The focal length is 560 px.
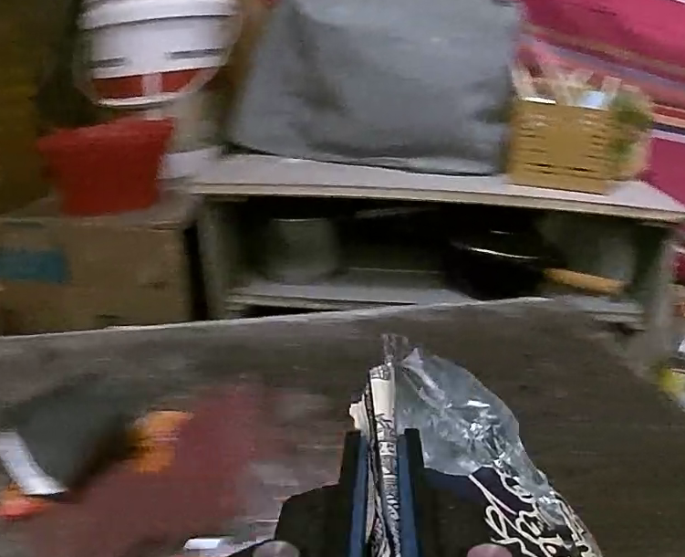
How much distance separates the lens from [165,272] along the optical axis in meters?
0.74

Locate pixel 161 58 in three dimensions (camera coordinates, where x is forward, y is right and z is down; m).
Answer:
(0.918, -0.324, -0.392)

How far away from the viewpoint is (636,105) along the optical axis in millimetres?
929

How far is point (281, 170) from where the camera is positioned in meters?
0.90

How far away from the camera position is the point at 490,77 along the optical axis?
810mm

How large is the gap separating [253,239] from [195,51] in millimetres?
363

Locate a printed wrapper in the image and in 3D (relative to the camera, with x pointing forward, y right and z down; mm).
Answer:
(527, 524), at (112, 41, 55)

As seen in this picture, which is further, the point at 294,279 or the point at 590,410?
the point at 294,279

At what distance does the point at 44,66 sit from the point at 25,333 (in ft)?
1.80

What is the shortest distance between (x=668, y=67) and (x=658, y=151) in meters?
0.20

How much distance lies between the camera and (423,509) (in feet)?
0.30

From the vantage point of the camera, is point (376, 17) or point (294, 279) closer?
point (376, 17)

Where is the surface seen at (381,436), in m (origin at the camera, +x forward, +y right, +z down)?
(0.125, 0.009, 0.036)

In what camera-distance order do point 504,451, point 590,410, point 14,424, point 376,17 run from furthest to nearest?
point 376,17 → point 590,410 → point 14,424 → point 504,451

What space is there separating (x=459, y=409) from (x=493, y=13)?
812mm

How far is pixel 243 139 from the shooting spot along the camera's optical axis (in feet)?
3.35

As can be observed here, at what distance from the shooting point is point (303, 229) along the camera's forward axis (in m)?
0.94

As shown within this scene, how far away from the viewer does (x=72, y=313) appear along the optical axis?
2.579 feet
